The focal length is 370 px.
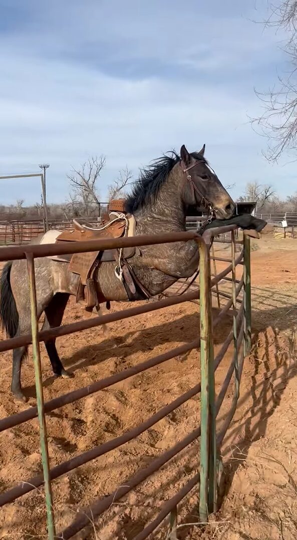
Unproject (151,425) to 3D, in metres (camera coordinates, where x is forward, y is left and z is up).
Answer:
(1.85, -0.01, -0.79)

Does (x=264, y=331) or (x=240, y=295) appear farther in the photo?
(x=240, y=295)

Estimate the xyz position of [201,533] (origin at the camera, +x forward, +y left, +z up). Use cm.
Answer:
(192, -28, -138)

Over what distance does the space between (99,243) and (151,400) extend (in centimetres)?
260

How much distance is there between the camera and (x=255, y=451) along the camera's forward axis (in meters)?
2.45

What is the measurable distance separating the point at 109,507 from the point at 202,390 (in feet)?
2.88

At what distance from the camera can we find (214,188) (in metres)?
4.05

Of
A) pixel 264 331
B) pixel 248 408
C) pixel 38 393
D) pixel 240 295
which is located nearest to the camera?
pixel 38 393

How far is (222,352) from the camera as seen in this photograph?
2578 millimetres

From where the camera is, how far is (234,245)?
3.18m

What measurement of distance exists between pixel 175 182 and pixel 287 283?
18.2 feet

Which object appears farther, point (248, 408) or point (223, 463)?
point (248, 408)

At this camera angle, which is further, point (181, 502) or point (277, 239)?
point (277, 239)

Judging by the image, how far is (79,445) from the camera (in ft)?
9.83

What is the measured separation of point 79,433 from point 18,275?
5.86 ft

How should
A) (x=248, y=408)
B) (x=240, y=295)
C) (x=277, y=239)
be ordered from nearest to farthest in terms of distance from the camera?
(x=248, y=408) → (x=240, y=295) → (x=277, y=239)

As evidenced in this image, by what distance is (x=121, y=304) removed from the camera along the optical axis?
7.26 m

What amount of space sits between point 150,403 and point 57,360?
1.33m

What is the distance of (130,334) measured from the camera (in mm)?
5660

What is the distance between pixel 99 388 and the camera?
1542 millimetres

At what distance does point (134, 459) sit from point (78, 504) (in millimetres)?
583

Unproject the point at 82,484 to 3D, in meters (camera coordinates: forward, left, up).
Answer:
(2.38, 0.43, -1.39)

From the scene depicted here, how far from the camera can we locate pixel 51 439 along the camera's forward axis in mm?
3055
